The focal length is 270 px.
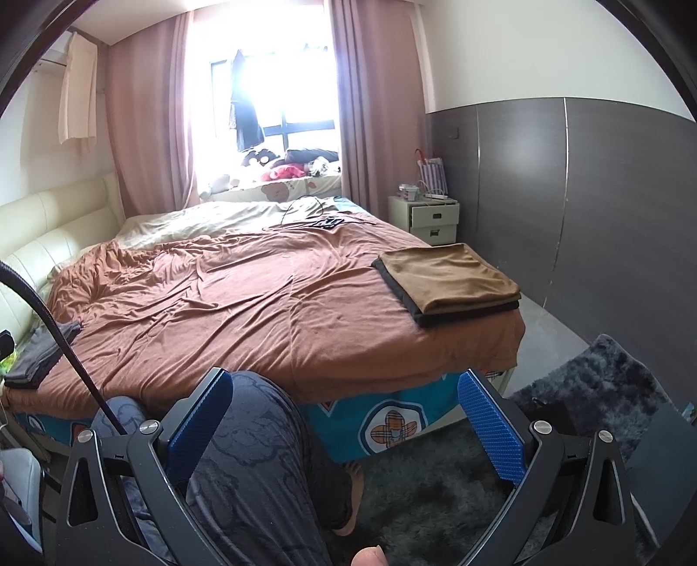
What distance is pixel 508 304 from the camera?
1.833 ft

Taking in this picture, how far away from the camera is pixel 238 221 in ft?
4.20

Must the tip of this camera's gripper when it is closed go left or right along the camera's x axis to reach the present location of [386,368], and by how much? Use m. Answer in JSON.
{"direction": "right", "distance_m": 0.067}

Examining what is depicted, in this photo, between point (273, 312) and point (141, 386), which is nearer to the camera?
point (141, 386)

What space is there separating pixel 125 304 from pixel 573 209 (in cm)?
205.4

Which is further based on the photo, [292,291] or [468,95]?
[468,95]

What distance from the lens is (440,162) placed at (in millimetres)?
2022

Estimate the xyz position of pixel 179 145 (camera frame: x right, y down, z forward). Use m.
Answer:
(-1.131, -0.986, 1.417)

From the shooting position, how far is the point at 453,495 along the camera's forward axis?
547mm

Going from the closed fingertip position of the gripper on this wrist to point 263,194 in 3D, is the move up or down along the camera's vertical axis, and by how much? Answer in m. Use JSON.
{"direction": "up", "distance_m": 0.714}

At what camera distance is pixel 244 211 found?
1366mm

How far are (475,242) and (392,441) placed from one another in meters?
1.78

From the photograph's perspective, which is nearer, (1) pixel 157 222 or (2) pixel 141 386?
(2) pixel 141 386

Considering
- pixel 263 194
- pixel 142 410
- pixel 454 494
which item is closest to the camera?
pixel 142 410

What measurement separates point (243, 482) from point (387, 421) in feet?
1.26

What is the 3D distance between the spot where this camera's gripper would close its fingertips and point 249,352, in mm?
404

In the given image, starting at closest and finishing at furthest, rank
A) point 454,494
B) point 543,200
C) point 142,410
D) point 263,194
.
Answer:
point 142,410
point 454,494
point 543,200
point 263,194

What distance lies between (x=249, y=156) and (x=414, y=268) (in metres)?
1.80

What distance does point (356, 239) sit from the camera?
1.00 m

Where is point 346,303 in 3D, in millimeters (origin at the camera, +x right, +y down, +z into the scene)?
(-6, 23, 621)

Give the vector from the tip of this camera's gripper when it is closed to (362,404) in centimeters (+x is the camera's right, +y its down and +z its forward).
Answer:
(2.7, 18.4, 39.3)

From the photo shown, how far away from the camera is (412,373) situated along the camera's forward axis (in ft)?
1.66

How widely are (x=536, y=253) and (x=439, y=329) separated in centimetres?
137.3

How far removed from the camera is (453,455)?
0.66 meters

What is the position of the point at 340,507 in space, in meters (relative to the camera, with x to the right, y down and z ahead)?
(-0.017, 0.476, 0.485)

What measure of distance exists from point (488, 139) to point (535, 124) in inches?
16.11

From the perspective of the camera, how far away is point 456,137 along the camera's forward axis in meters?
1.78
